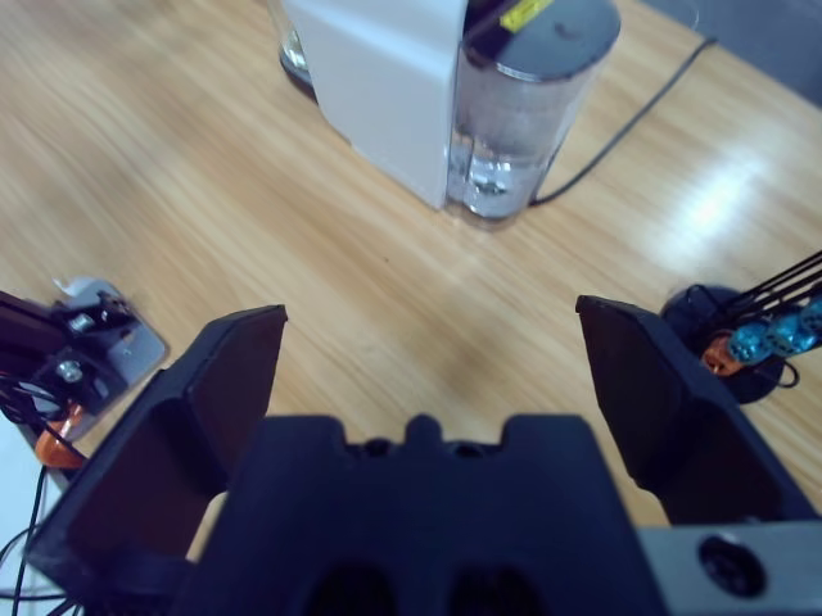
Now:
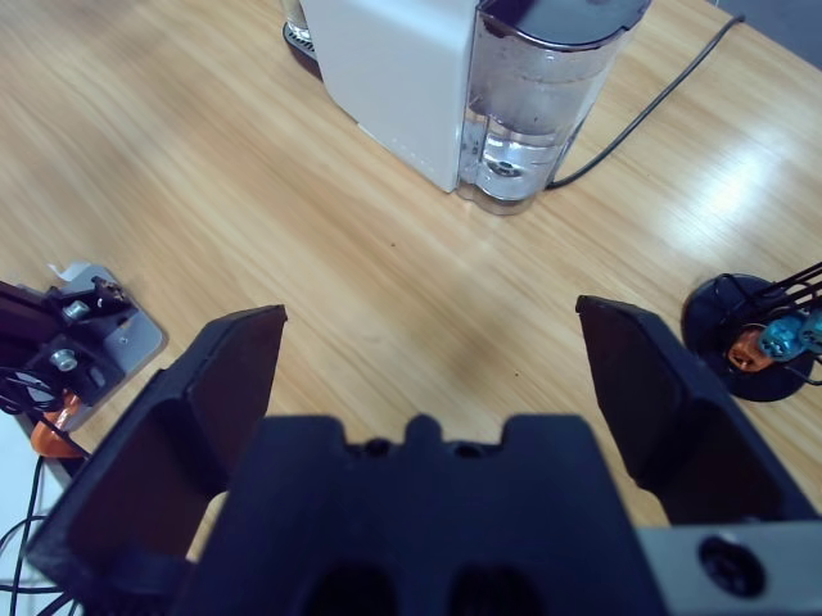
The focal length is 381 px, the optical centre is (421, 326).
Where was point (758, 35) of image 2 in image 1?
[729, 56]
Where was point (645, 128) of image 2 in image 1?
[622, 148]
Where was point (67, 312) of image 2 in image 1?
[73, 325]
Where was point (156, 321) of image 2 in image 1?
[158, 334]
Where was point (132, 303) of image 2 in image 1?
[136, 316]
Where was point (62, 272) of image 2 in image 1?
[66, 287]
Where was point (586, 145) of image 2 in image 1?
[566, 164]
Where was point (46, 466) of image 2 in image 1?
[49, 476]
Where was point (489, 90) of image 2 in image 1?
[473, 117]
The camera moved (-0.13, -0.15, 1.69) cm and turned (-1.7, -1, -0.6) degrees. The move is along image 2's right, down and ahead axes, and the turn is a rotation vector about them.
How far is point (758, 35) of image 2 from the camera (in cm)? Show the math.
Match in image 1: (729, 56)
Lens distortion: too large to triangulate
Depth ~ 42.4 cm
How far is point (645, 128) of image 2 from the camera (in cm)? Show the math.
Match in image 1: (622, 148)
Lens distortion: small
Corrected for the turn = (622, 148) rotated by (1.7, 1, 0.6) degrees = (636, 134)
Shift in x = 636 - 645 = -9 px, too small to triangulate
Depth ~ 38.7 cm
